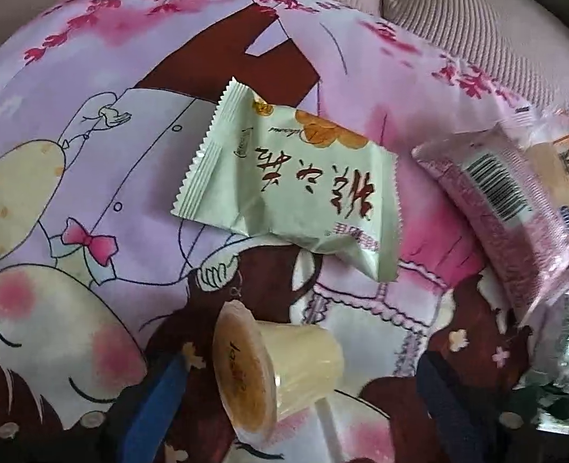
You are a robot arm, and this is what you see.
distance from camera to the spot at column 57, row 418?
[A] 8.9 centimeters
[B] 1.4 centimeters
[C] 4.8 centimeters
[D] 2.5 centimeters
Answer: A
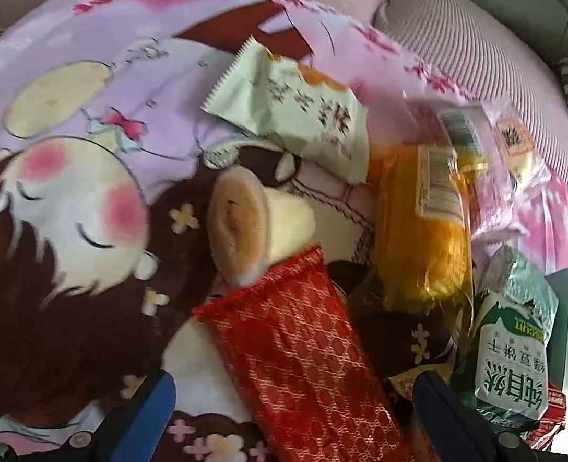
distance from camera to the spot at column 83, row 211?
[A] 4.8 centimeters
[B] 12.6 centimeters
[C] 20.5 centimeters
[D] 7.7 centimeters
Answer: B
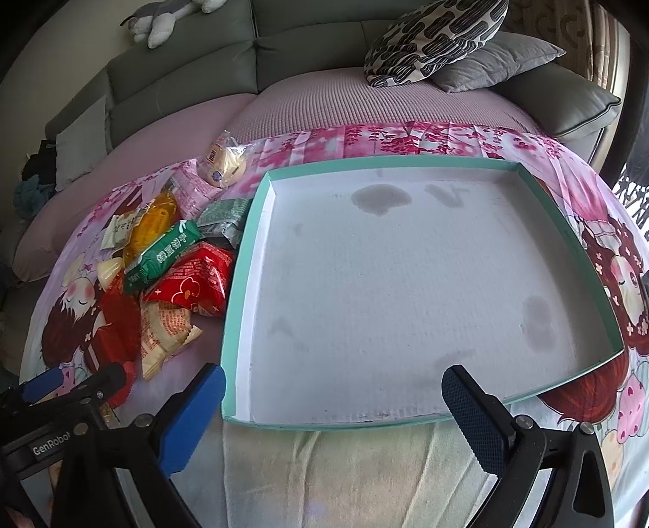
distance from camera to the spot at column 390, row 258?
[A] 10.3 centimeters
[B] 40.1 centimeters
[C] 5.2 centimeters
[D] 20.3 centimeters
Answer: D
